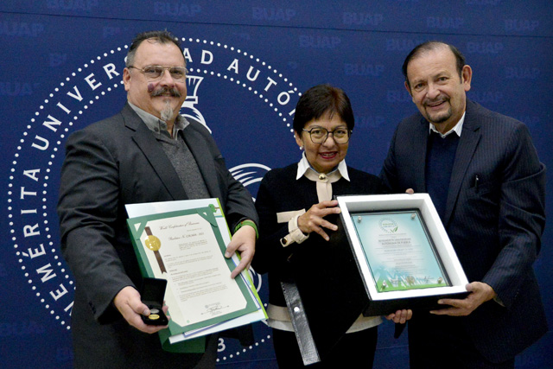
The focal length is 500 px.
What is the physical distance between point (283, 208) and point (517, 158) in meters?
0.87

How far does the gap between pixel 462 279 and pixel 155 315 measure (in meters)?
0.96

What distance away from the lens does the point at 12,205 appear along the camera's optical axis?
251 centimetres

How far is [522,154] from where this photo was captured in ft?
6.02

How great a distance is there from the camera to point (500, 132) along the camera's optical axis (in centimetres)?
186

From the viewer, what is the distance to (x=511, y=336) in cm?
185

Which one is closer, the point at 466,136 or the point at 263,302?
the point at 466,136

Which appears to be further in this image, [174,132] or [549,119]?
[549,119]

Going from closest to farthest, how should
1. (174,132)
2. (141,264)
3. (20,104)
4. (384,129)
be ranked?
(141,264) < (174,132) < (20,104) < (384,129)

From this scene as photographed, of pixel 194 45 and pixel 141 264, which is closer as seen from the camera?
pixel 141 264

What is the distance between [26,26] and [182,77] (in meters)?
1.22

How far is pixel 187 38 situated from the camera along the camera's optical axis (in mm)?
2729

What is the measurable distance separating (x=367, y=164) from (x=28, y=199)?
186 cm

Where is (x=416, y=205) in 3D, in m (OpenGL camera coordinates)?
(0.50, -0.07, -1.80)

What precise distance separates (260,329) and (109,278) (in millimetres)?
1592

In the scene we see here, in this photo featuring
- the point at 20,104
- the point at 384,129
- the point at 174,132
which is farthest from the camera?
the point at 384,129

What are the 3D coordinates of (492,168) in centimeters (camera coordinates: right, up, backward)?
(78, 6, -183)

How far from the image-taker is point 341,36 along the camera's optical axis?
295 centimetres

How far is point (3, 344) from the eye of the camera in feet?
8.26

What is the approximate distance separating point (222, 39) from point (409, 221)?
156cm

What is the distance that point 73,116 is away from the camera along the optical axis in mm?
2596

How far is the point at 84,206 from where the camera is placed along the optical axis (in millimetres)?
1510

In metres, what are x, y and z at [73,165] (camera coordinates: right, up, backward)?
(-0.64, 0.06, -1.59)
